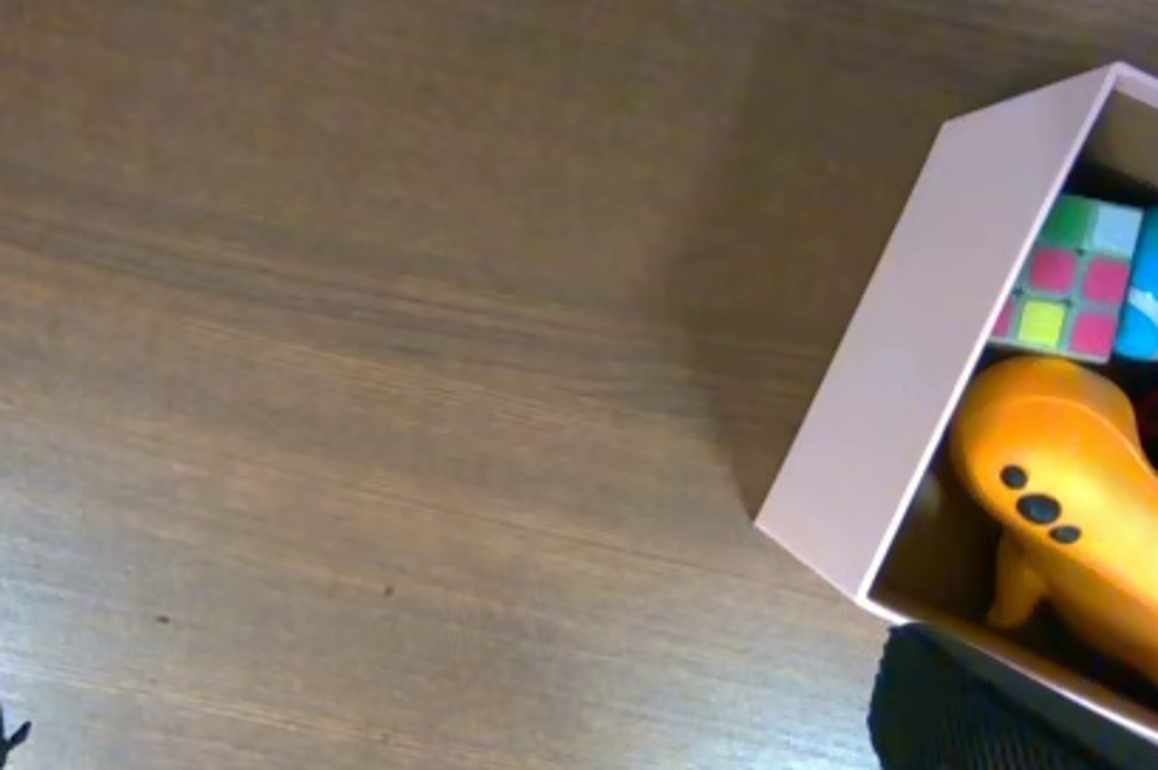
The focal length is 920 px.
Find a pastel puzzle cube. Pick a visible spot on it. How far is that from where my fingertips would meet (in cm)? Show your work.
Where the fingertips would meet: pixel (442, 679), depth: about 9.5 cm
Pastel puzzle cube: pixel (1063, 304), depth: about 32.8 cm
Forward = object depth - fingertip depth = 32.8 - 9.5 = 23.3 cm
Right of the fingertips: about 22.1 cm
Down from the fingertips: about -5.2 cm
Straight-line distance = sqrt(forward^2 + right^2 + down^2) = sqrt(23.3^2 + 22.1^2 + (-5.2)^2) = 32.5 cm
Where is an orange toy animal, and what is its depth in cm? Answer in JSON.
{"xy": [1128, 547], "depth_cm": 32.1}
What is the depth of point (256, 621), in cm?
40.0
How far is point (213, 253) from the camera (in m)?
0.39
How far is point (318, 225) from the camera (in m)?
0.39
